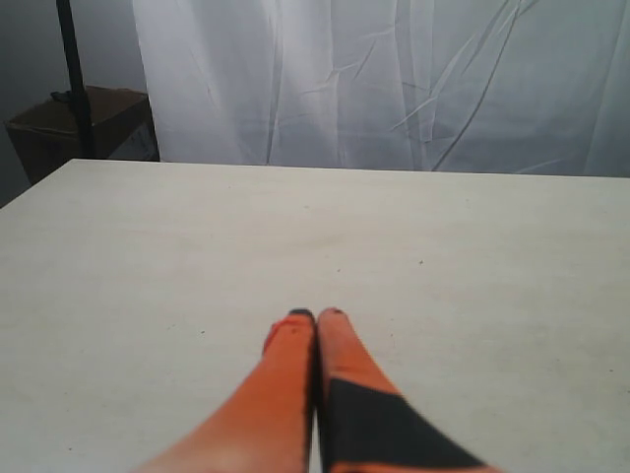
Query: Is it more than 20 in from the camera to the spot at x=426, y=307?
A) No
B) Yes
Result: A
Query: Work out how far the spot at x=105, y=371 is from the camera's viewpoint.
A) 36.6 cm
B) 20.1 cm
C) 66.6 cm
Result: A
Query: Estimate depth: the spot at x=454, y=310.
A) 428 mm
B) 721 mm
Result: A
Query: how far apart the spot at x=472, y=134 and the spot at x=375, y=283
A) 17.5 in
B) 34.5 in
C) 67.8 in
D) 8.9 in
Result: A
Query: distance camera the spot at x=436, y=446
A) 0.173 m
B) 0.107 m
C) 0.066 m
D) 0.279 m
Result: C
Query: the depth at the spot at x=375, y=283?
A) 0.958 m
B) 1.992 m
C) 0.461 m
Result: C
